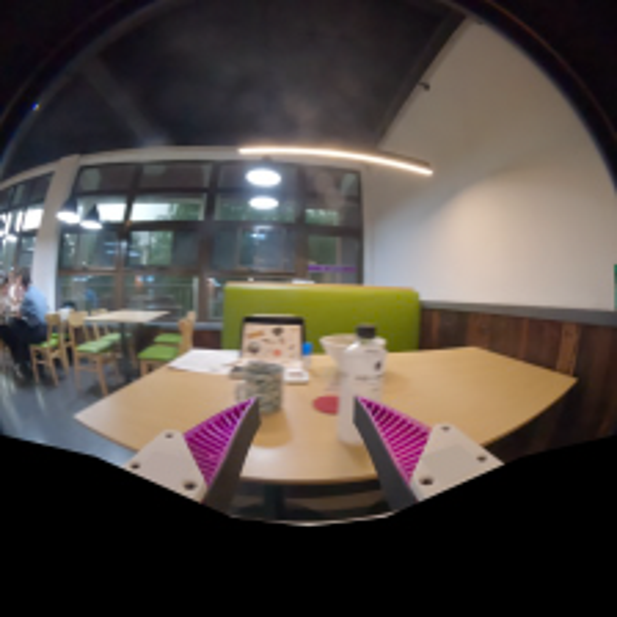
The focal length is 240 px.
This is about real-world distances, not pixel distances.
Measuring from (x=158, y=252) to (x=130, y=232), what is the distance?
0.622m

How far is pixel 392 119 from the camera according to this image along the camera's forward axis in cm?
209.6

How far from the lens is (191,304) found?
303.8cm

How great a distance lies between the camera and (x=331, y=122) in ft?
7.926

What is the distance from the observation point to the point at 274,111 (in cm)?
221.0

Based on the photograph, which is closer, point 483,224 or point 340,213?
point 483,224

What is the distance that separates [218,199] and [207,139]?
1005 millimetres

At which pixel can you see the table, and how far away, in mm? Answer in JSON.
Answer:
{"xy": [455, 387], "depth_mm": 539}

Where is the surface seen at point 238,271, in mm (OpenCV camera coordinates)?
(-985, -492, 3182)

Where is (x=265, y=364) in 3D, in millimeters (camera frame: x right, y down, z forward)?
(-95, 124, 501)

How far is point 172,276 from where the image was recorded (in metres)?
2.941

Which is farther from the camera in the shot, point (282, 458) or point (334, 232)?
point (334, 232)

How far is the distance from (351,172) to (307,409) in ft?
12.531

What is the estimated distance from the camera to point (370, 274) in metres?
3.151

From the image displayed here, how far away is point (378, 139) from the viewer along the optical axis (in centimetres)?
256.8

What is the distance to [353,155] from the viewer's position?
118.7 centimetres

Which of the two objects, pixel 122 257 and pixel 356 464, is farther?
pixel 122 257

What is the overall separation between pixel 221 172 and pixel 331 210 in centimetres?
177.3
